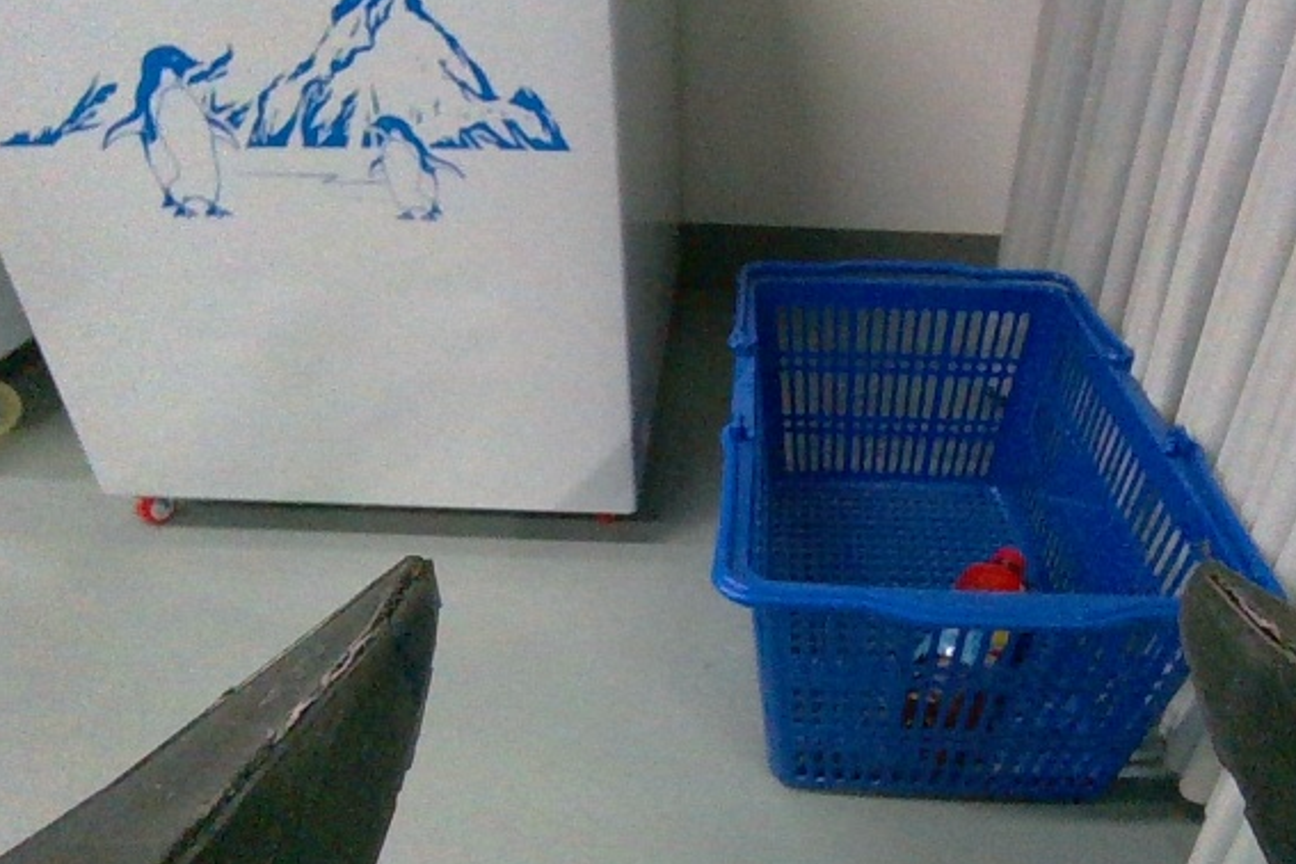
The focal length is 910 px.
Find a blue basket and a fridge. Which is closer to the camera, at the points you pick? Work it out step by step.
Blue basket: at (938, 414), depth ≈ 96.0 cm
Fridge: at (339, 129), depth ≈ 67.9 cm
Depths: 67.9 < 96.0
Closer to the camera: fridge
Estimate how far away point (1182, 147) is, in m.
0.666
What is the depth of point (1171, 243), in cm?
69.0
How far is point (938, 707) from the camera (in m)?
0.640
